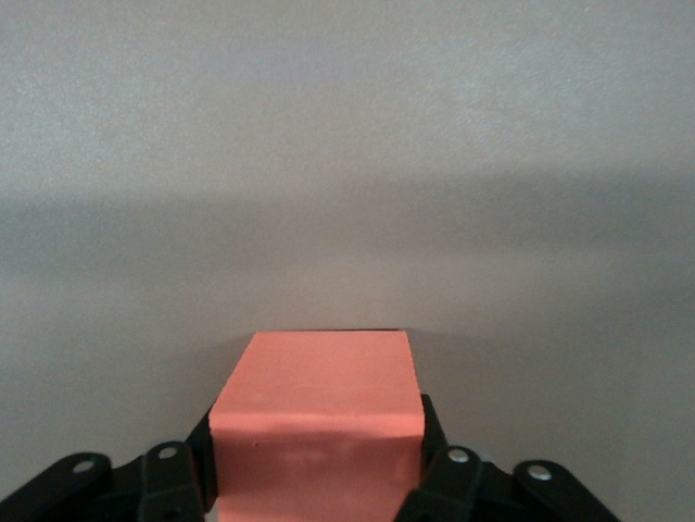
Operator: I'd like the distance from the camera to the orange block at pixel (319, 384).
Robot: The depth of the orange block at pixel (319, 384) is 14cm.
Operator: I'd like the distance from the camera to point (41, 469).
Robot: The depth of point (41, 469) is 18cm.
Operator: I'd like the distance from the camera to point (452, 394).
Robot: The depth of point (452, 394) is 18cm.
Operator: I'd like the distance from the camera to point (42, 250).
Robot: The depth of point (42, 250) is 16cm.
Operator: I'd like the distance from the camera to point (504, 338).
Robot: The depth of point (504, 338) is 18cm.
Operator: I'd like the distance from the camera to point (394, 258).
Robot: The depth of point (394, 258) is 17cm.
